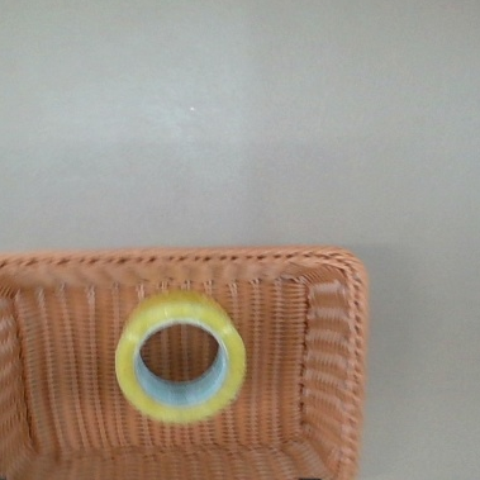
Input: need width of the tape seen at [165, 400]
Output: 110 millimetres.
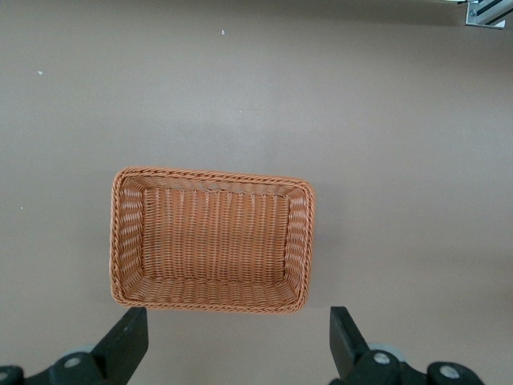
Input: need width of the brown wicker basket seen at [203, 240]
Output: 240 millimetres.
